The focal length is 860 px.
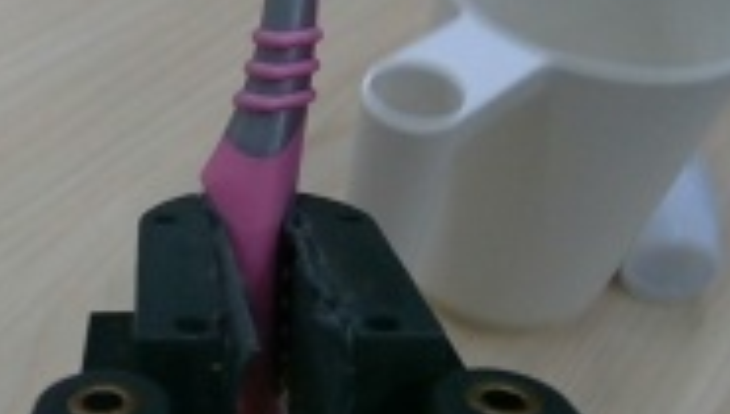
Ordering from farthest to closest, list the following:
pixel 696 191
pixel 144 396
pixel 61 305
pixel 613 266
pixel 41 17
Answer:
pixel 41 17, pixel 696 191, pixel 613 266, pixel 61 305, pixel 144 396

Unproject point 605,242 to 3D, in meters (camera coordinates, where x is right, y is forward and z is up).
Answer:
(0.062, 0.246, -0.009)

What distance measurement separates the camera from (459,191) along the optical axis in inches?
9.10

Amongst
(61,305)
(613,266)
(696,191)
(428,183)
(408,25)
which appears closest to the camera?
(428,183)

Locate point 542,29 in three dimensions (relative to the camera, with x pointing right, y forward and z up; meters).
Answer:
(0.050, 0.268, 0.052)

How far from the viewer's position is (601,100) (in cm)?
20.1

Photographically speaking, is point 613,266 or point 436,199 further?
point 613,266

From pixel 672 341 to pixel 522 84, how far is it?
0.122 meters

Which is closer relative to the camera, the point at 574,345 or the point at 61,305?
the point at 61,305

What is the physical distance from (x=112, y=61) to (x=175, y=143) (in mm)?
56

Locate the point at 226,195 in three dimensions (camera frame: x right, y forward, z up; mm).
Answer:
(-18, 107, 1)

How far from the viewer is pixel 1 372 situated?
8.84 inches

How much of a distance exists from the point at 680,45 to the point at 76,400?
0.220 metres

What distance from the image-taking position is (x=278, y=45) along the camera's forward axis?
9.8cm

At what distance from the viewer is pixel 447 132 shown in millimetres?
180

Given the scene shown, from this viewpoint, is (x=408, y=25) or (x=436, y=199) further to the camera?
(x=408, y=25)

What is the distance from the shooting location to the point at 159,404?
0.069 metres

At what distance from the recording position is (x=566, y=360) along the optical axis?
26.6 cm

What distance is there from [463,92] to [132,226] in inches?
5.16

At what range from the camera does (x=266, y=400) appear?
0.348 feet

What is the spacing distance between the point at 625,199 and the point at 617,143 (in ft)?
0.076

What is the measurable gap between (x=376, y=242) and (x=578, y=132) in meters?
0.121

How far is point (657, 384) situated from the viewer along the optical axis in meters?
0.267
